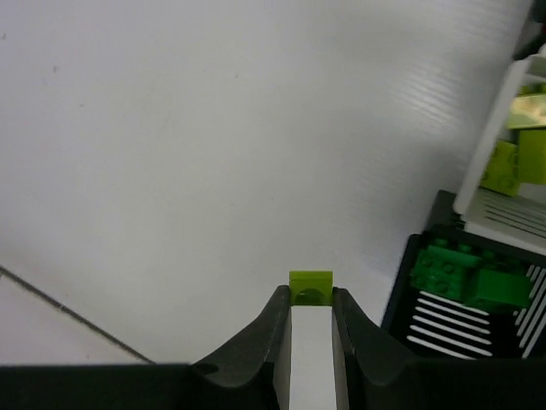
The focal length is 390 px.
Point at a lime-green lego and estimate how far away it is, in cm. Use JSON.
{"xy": [311, 286], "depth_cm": 14.1}
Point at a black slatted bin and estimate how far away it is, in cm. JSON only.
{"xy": [437, 327], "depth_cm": 25.1}
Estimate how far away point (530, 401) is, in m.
0.032
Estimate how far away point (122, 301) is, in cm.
44.6
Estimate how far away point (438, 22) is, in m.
0.251
